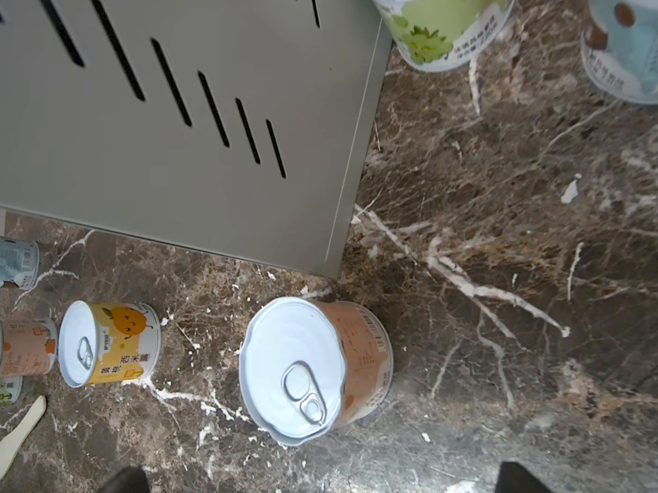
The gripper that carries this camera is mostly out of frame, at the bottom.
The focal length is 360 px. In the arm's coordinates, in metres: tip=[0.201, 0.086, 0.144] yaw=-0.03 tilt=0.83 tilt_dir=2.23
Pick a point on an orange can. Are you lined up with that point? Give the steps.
Orange can: pixel (308, 367)
Where the gripper would land, going straight down: (453, 400)
Error right in the picture ≈ -0.060 m
Error up in the picture ≈ 0.019 m
Picture right, in the arm's axes = (cos(yaw), sin(yaw)) = (cos(-0.03), sin(-0.03)) = (1.000, -0.030)
Picture up, in the arm's axes = (-sin(yaw), cos(yaw)) = (0.030, 1.000)
Move = error right × picture right + error up × picture up = -0.060 × (1.000, -0.030) + 0.019 × (0.030, 1.000) = (-0.059, 0.021) m
Target = tip + move = (0.201, 0.086) + (-0.059, 0.021) = (0.142, 0.107) m
Distance to move = √((-0.059)² + 0.021²) = 0.063 m
Lined up (within 0.02 m)? 0.063 ≥ 0.02, so no
